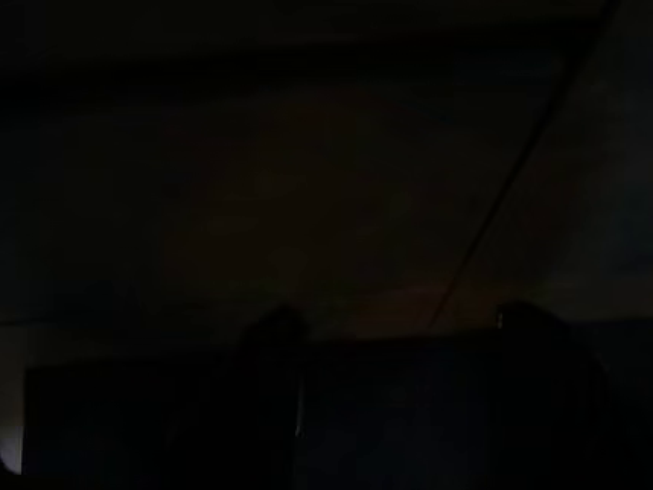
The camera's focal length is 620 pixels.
Say how far the point at (261, 22) is from the point at (524, 67).
A: 0.038 metres
B: 0.066 metres
B: 0.066 metres
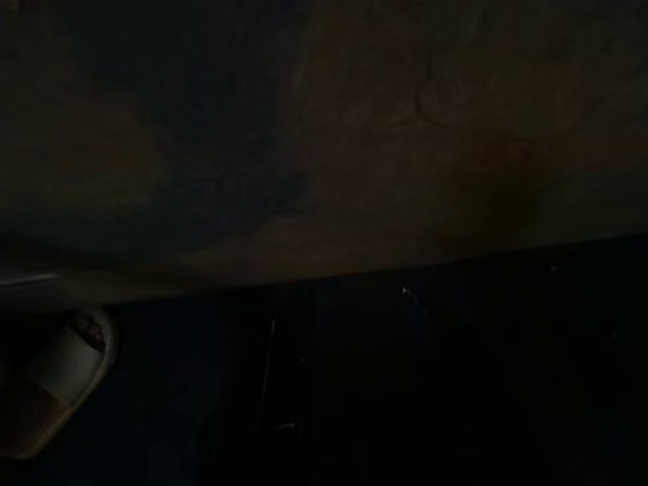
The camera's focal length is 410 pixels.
Say how far the point at (332, 122) is from the point at (342, 213).
A: 0.313 metres
B: 0.144 metres
C: 0.066 metres
D: 0.030 metres
B: 0.144 metres
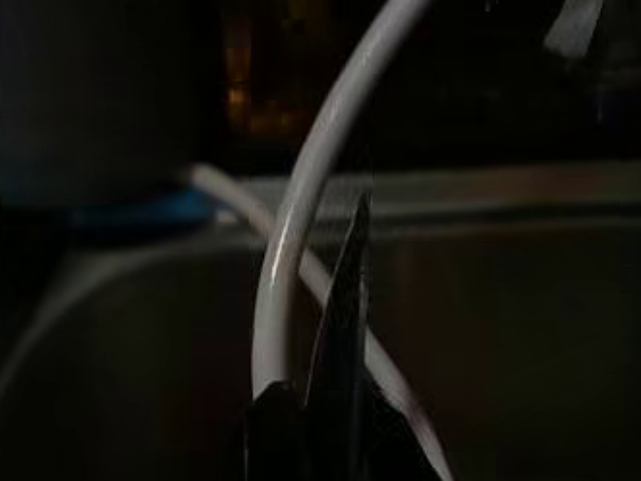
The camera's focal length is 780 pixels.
Say how far the point at (418, 255) is from the point at (118, 292).
A: 0.089 metres
B: 0.057 metres
C: 0.140 metres
C: 0.140 metres
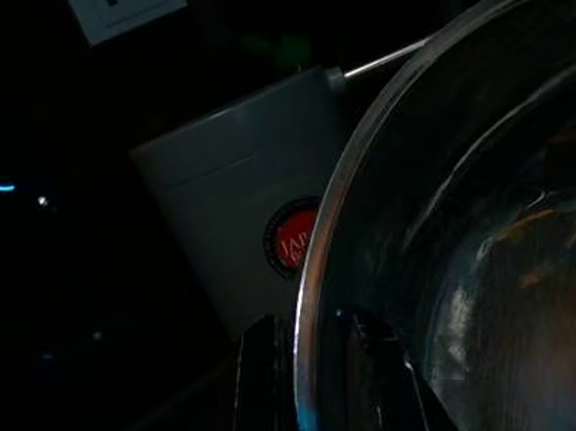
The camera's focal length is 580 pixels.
Say how far the point at (559, 22) is from the point at (453, 393).
A: 0.080 metres
B: 0.038 metres
A: 0.080 metres
